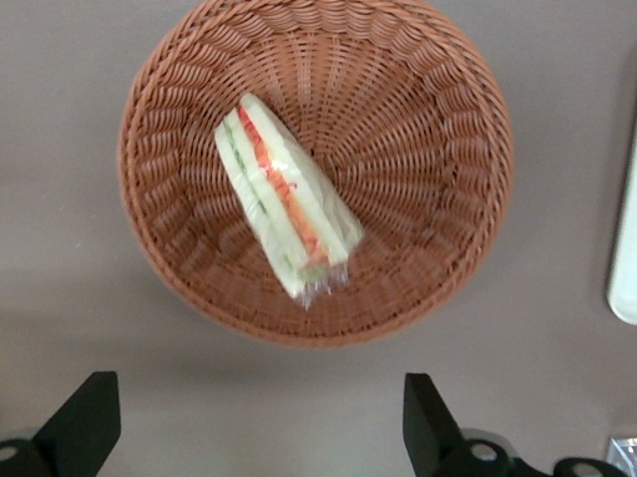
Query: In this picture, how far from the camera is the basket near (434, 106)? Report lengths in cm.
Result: The depth is 37.8 centimetres.
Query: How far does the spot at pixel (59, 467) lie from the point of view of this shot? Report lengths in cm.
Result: I'd estimate 11.2 centimetres.
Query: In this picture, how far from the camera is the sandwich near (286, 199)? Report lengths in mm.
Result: Estimated at 322 millimetres.
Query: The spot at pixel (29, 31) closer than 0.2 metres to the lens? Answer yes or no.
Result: no
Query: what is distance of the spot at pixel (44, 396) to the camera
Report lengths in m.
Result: Roughly 0.520 metres.
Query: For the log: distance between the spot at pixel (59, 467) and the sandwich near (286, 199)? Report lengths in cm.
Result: 22.8 centimetres or so.
